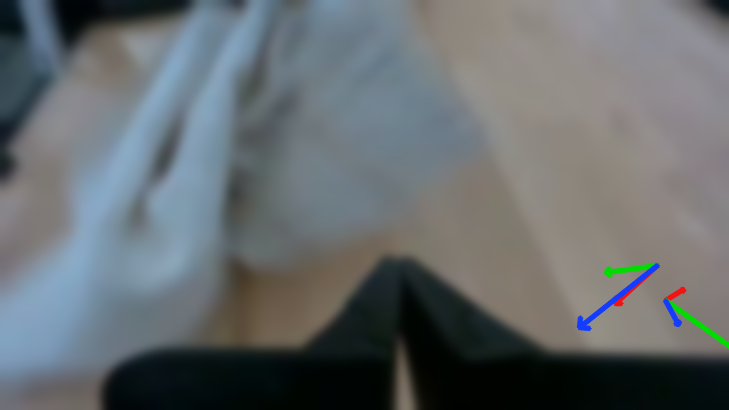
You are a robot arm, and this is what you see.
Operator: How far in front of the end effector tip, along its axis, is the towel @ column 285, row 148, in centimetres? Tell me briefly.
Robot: 21.0 cm more.
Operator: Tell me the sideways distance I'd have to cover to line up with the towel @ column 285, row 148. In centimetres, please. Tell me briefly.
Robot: From here, 7.9 cm left.
